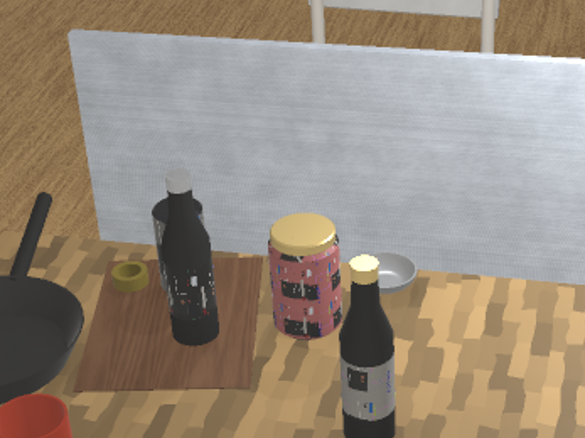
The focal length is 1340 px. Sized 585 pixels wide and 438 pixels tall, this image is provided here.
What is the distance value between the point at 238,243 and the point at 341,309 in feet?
1.98

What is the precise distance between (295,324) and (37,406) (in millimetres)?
343

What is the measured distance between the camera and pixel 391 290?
173.1 centimetres

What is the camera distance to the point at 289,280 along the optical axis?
1631 mm

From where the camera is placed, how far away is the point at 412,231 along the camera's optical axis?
217.2 cm

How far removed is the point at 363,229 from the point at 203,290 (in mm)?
600

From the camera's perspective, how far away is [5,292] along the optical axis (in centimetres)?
176.1

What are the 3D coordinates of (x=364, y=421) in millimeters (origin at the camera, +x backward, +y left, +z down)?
(-1480, -81, 226)

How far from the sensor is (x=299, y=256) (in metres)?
1.61

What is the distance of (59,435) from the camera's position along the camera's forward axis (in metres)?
1.44

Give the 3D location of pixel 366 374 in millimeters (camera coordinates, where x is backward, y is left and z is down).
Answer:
(-1445, -81, 169)

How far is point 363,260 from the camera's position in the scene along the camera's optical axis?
140.9cm

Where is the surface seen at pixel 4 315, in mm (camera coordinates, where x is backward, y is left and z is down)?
(-1756, 378, 127)

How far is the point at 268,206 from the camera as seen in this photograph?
221.6 centimetres

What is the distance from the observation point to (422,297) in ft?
5.73
